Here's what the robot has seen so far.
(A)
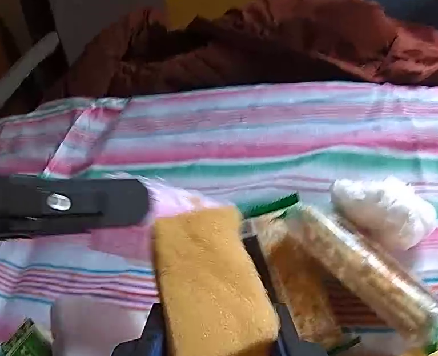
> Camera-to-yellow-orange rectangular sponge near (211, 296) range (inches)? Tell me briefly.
Roughly 4.0 in from the viewpoint.
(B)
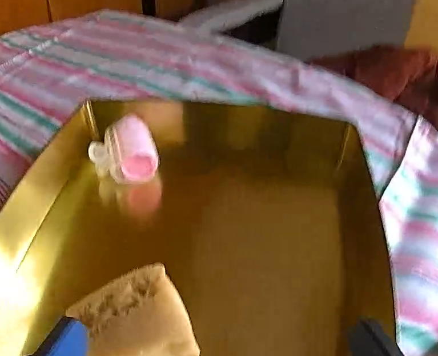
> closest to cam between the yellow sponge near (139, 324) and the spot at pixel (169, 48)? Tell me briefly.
The yellow sponge near (139, 324), it seems.
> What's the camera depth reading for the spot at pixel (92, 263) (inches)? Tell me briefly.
About 10.1 in from the camera.
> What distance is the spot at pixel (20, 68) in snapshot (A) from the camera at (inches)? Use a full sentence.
The spot at pixel (20, 68) in snapshot (A) sits about 32.0 in away.
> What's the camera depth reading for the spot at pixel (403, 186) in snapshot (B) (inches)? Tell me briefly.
Close to 12.9 in.
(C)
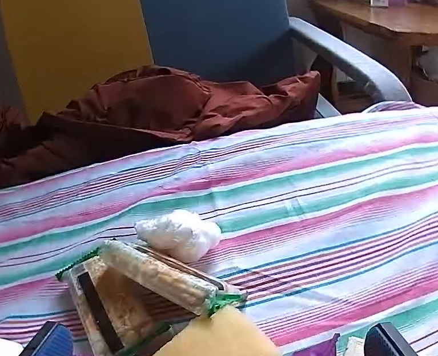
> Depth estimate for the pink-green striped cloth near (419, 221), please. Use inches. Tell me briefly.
It's 11.0 in away.
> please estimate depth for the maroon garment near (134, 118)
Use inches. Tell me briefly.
About 20.2 in from the camera.
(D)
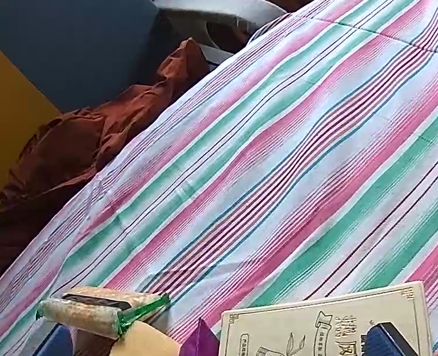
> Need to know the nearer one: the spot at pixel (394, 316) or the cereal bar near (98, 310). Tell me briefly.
The spot at pixel (394, 316) sits closer.
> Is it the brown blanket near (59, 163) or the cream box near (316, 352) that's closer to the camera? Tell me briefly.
I'd say the cream box.
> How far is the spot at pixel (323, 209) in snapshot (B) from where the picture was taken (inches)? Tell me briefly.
About 11.8 in from the camera.
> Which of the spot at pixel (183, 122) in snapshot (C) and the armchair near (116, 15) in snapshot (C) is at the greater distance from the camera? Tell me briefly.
The armchair near (116, 15) in snapshot (C) sits farther back.
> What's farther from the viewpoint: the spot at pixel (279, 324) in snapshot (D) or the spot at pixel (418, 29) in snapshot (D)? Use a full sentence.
The farther one is the spot at pixel (418, 29) in snapshot (D).
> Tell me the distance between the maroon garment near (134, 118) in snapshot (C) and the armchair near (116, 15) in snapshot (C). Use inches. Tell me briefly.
Somewhere around 18.0 in.
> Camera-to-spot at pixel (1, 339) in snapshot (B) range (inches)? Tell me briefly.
Maybe 8.0 in.
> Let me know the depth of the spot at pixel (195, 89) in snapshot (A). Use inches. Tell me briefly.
Roughly 17.5 in from the viewpoint.
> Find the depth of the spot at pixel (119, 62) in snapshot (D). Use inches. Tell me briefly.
Somewhere near 33.7 in.
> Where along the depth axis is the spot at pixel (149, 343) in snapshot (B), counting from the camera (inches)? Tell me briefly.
I'd estimate 6.6 in.
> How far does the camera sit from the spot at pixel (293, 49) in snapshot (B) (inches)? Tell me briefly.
Around 39.8 in.
